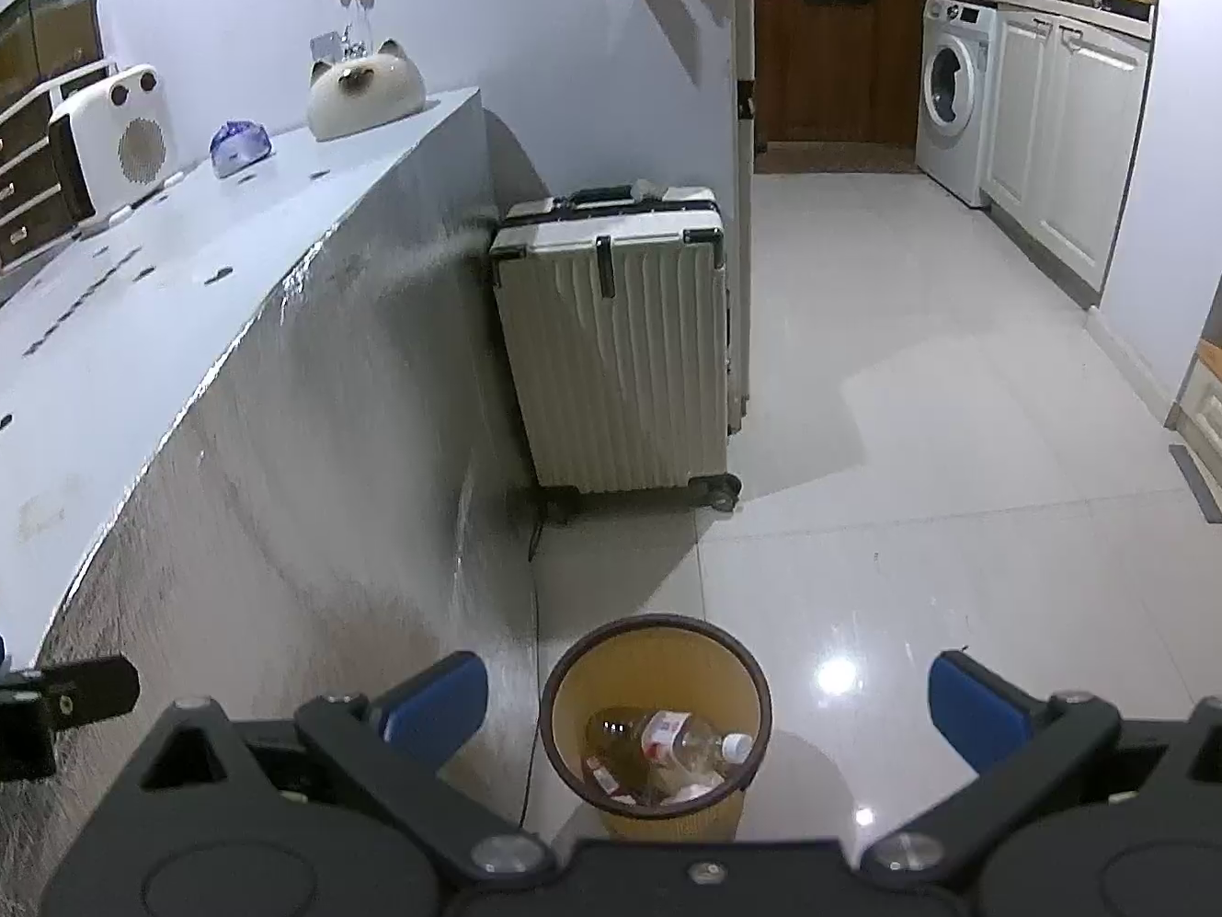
(1) Tell me whether the cream suitcase at <620, 347> is left or right of the washing machine at <953, 97> in the image.
Options: left | right
Solution: left
(2) Image-space vertical direction of the washing machine at <953, 97> relative to the cream suitcase at <620, 347>: up or down?
Options: down | up
Solution: up
(3) Assess: is the cream suitcase at <620, 347> too wide for a finger spread of 69 cm?
Options: Yes | No
Solution: No
(4) If a person carried the washing machine at <953, 97> to the cream suitcase at <620, 347>, would they be moving it farther from the camera or closer to the camera?
Options: closer | farther
Solution: closer
